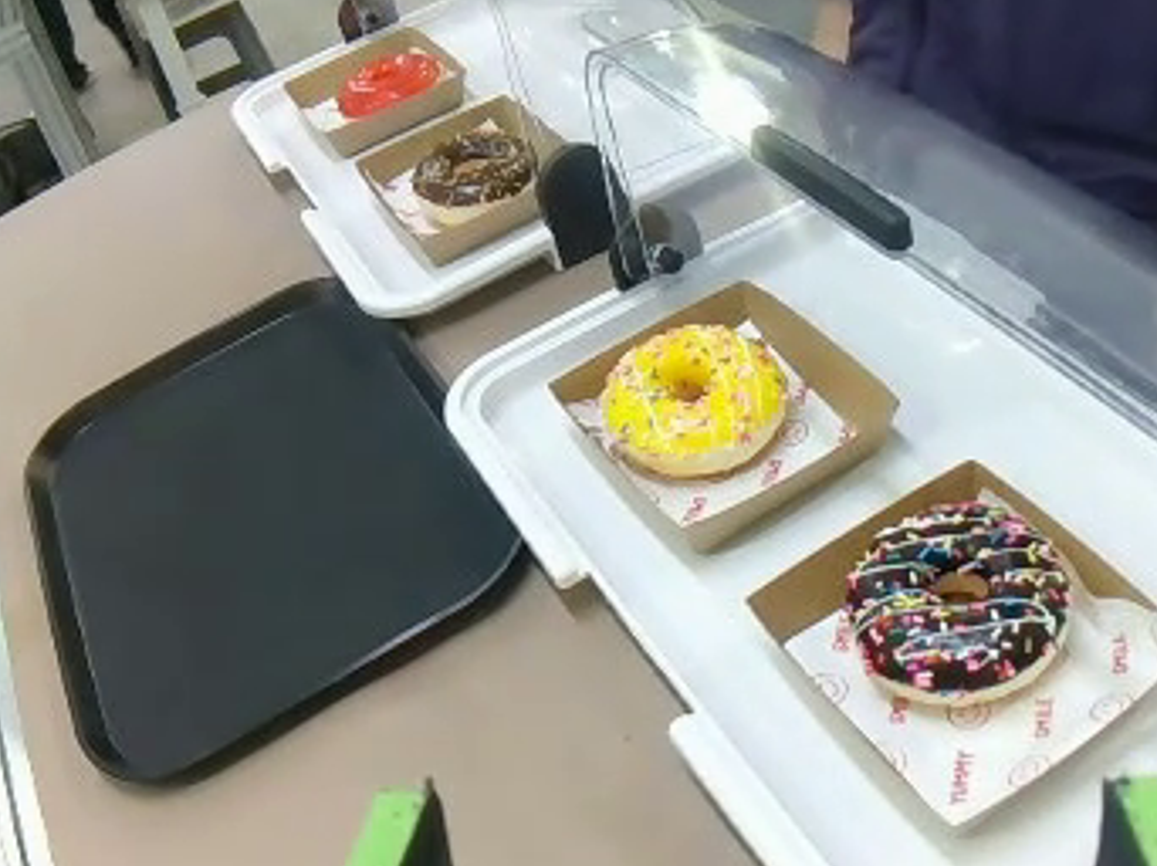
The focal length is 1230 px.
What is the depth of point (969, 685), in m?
0.44
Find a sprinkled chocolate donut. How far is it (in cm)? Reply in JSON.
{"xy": [969, 644], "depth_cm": 45.1}
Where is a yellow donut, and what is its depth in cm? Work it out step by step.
Pixel: (698, 390)
Opposite edges: (603, 400), (783, 400)
Apparent size = 783 - 603 = 180 px
True size ~ 8.9 cm
Depth = focal length * true size / apparent size = 1230 * 8.9 / 180 = 60.8 cm
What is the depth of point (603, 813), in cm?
48.9
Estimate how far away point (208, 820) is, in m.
0.53
